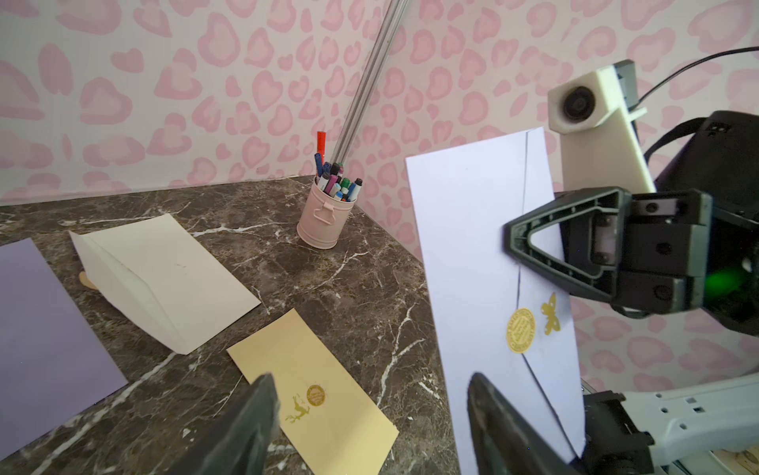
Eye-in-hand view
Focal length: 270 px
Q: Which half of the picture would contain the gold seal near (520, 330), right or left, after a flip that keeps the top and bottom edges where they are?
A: Left
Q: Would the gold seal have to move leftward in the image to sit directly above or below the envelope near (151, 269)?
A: Yes
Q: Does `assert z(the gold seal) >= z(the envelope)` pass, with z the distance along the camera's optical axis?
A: No
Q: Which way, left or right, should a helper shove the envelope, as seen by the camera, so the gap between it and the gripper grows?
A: Left
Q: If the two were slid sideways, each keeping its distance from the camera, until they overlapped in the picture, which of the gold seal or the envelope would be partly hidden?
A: The envelope
